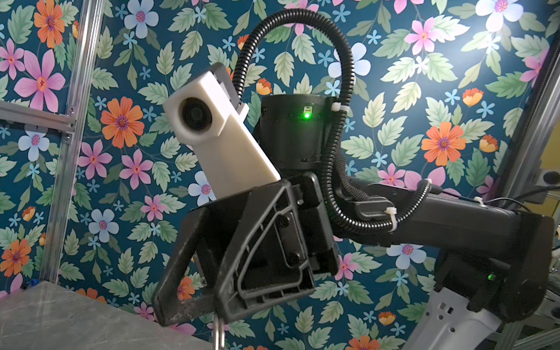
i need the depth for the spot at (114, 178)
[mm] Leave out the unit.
676
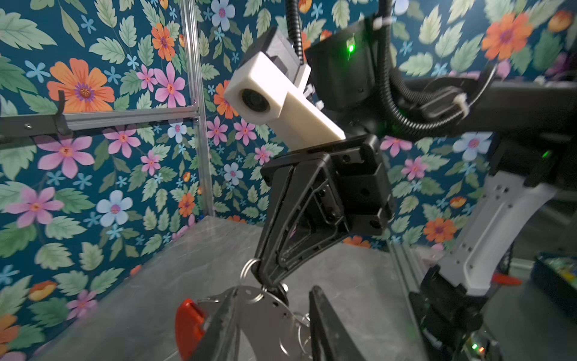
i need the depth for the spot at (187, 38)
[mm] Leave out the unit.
682
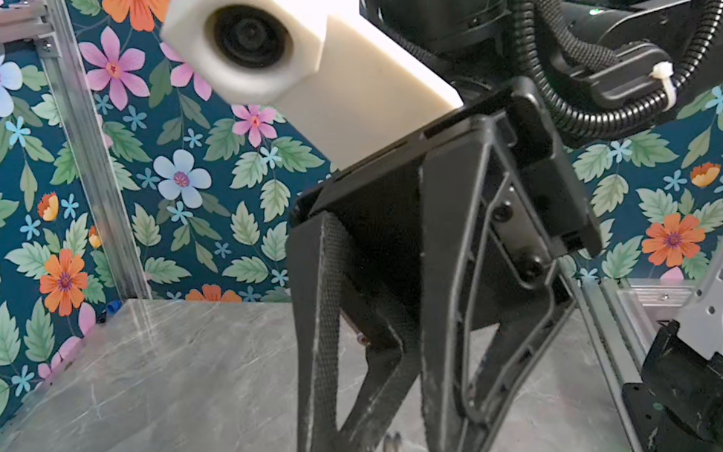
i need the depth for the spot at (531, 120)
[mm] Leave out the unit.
150
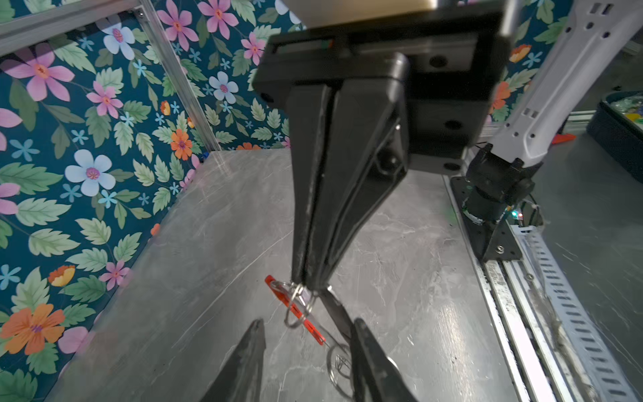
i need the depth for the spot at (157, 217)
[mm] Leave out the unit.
617
